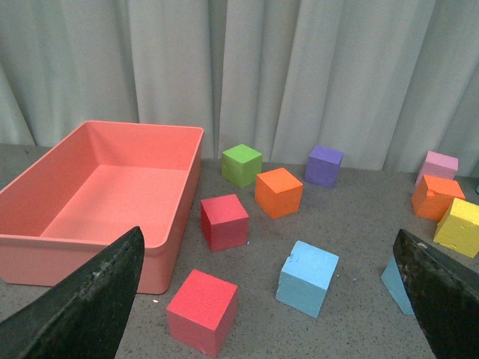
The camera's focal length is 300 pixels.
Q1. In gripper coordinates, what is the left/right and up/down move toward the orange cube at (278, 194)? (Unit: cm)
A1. right: 5.8 cm, down: 20.1 cm

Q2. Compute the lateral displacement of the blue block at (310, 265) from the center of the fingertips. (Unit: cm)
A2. right: 7.9 cm

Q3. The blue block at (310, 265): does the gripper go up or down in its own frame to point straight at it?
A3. down

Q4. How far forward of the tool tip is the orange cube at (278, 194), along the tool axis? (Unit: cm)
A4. 35.2 cm

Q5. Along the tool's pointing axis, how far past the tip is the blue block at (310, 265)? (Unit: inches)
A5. 7.6 in

